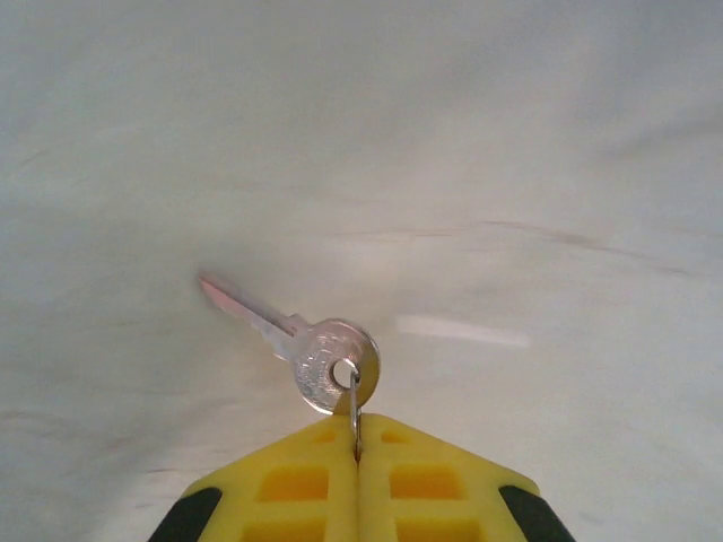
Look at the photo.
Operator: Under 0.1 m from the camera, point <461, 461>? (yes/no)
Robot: yes
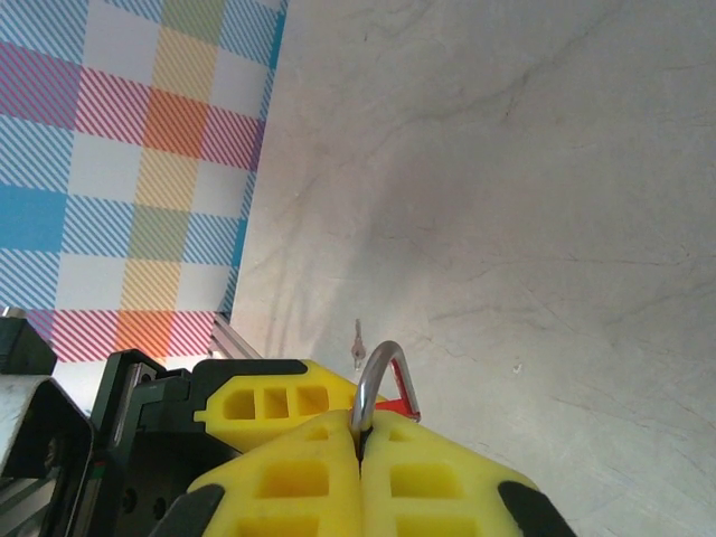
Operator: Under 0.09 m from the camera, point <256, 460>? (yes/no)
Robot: yes
